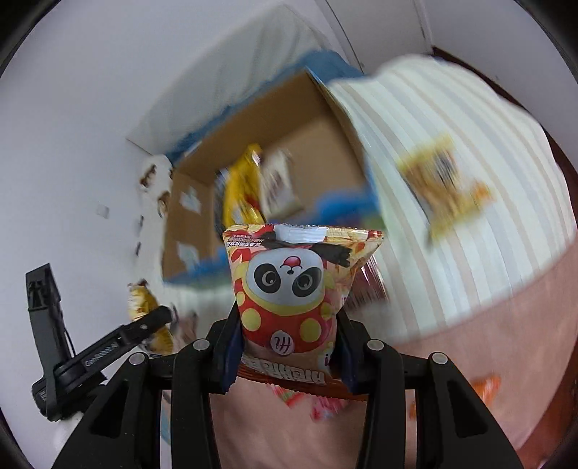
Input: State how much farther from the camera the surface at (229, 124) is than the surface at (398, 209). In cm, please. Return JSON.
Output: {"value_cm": 10.4}
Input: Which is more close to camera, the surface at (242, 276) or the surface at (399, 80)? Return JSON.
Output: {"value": "surface at (242, 276)"}
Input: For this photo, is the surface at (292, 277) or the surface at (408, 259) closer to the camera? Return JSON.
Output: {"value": "surface at (292, 277)"}
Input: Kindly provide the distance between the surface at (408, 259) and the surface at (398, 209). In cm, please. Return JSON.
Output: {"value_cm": 6.5}
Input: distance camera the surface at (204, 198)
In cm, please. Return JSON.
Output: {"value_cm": 49.5}
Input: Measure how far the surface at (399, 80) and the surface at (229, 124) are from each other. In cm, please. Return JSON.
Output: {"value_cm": 32.4}
